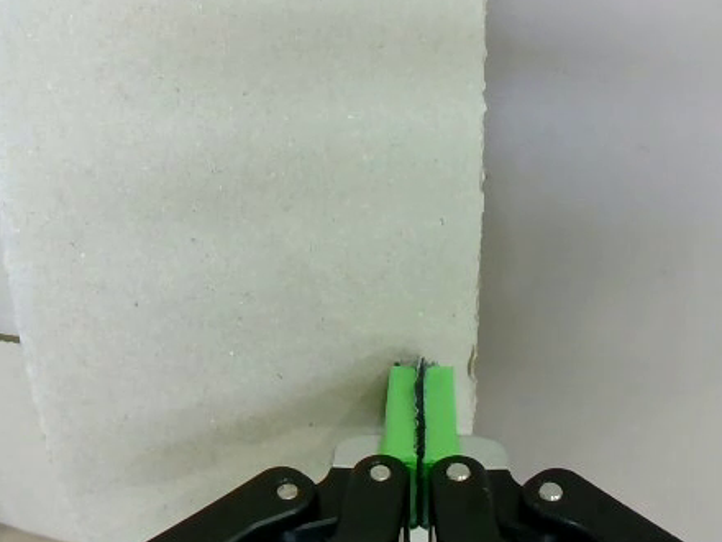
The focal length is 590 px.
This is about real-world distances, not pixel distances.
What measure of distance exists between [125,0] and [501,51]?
0.123 meters

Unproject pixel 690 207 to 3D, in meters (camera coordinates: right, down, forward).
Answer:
(0.117, -0.021, 0.188)

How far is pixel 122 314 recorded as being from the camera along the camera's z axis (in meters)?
0.121

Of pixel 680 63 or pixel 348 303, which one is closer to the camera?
pixel 348 303

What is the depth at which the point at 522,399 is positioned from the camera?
0.708 ft

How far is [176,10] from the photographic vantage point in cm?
10.5

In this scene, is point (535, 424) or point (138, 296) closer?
point (138, 296)

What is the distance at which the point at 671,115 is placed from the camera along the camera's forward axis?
180 millimetres

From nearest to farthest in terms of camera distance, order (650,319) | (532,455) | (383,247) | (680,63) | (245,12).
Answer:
(245,12) → (383,247) → (680,63) → (650,319) → (532,455)

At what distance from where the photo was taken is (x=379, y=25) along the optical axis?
117 mm

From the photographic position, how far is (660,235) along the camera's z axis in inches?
7.57

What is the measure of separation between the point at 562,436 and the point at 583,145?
4.42 inches

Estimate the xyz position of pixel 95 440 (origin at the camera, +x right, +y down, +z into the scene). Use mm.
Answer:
(-63, 41, 128)

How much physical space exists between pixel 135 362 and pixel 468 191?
85mm

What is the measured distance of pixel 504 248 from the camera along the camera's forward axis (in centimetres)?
20.0

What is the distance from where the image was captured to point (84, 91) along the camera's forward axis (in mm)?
104

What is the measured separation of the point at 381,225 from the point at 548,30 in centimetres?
10.0

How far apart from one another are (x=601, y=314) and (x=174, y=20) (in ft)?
0.559

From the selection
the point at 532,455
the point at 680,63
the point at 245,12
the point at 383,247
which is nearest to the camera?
the point at 245,12

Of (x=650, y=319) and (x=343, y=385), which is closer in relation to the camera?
(x=343, y=385)

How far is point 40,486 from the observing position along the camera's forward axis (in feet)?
0.848

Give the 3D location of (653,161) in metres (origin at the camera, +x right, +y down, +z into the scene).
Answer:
(0.101, -0.037, 0.185)

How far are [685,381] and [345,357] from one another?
0.149 meters
